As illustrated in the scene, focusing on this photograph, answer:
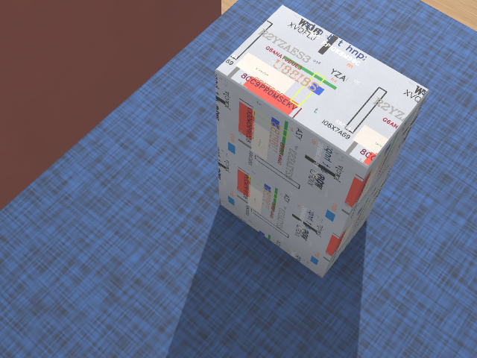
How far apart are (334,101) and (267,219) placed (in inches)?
5.29

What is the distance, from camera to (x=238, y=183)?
0.41 meters

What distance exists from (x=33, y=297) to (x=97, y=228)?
2.59 inches

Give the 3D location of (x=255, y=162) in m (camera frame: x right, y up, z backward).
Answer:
(0.010, 0.010, -0.365)

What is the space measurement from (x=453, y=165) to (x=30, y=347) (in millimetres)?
346

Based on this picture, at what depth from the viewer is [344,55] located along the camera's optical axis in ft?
1.05

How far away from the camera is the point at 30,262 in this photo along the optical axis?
434 millimetres

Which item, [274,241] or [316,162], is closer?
[316,162]

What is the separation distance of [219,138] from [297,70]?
7.8 centimetres

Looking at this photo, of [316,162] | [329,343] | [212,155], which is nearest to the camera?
[316,162]

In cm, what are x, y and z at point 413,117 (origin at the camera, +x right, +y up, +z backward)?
(9.4, 3.3, -32.0)

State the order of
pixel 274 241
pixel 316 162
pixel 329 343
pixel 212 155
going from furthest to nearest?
pixel 212 155 → pixel 274 241 → pixel 329 343 → pixel 316 162

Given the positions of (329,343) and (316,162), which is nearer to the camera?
(316,162)

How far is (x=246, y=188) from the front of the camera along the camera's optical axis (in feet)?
1.32

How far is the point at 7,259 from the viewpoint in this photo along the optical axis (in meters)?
0.43

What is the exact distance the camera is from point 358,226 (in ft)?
1.42

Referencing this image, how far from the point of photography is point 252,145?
35.0 centimetres

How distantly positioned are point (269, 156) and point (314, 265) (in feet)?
0.37

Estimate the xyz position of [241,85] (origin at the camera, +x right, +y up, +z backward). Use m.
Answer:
(0.001, 0.049, -0.311)

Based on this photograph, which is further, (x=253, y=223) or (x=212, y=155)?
(x=212, y=155)

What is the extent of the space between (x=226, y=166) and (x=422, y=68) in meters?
0.23

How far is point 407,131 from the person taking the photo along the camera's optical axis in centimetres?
33.6

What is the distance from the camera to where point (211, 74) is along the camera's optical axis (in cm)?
51.8
